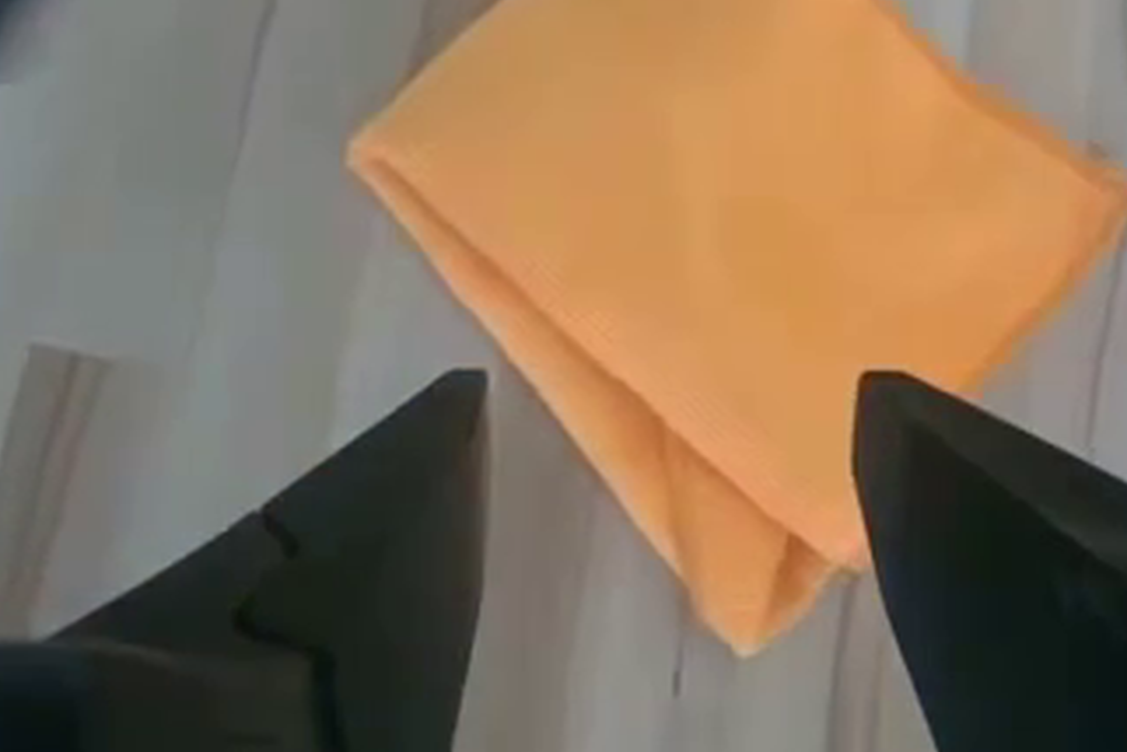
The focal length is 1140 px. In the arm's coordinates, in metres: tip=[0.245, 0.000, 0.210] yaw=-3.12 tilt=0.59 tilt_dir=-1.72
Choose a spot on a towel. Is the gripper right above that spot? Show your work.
Towel: pixel (729, 208)
Going straight down, the gripper lands at: (515, 450)
Offset right in the image ≈ 0.065 m
Offset up in the image ≈ 0.073 m
Image right, in the arm's axes = (cos(yaw), sin(yaw)) = (cos(-3.12), sin(-3.12)) = (-1.000, -0.022)
Image up, in the arm's axes = (-sin(yaw), cos(yaw)) = (0.022, -1.000)
Move = offset right · image right + offset up · image up = 0.065 · (-1.000, -0.022) + 0.073 · (0.022, -1.000) = (-0.063, -0.074) m
New position = tip + move = (0.245, 0.000) + (-0.063, -0.074) = (0.182, -0.074) m
Length of the move = √((-0.063)² + (-0.074)²) = 0.097 m
Lined up (within 0.02 m)? 0.097 ≥ 0.02, so no
